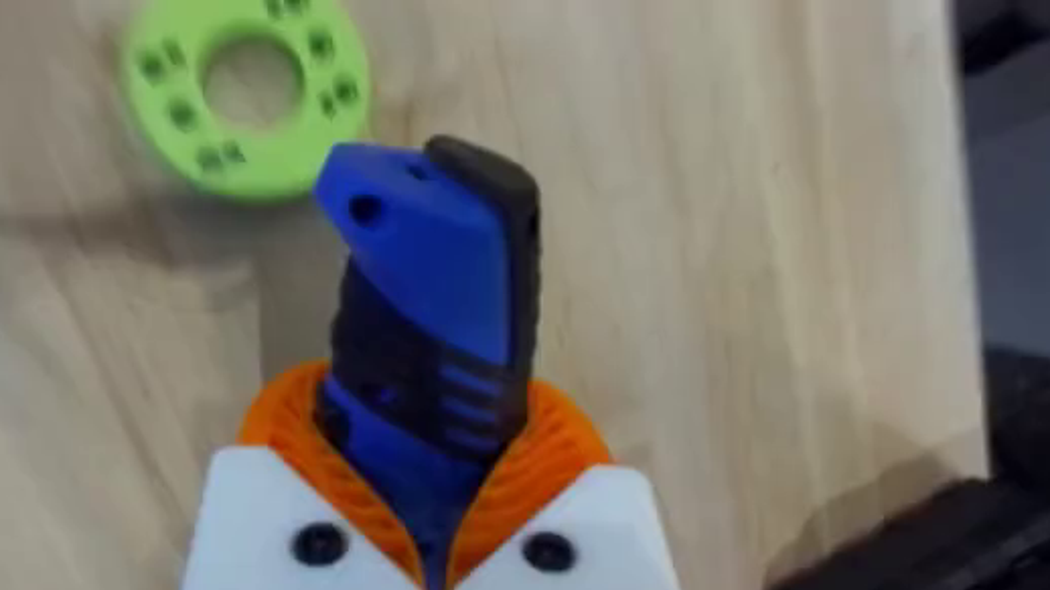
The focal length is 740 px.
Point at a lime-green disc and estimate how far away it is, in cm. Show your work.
Pixel: (244, 163)
Opposite edges: (128, 100), (367, 100)
Span in pixels = 367 − 128 = 239 px
Actual span ≈ 8.6 cm
Distance from the camera = focal length × actual span / span in pixels = 740 × 8.6 / 239 = 26.6 cm
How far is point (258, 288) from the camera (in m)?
0.30
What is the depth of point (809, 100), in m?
0.37
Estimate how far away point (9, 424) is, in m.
0.29
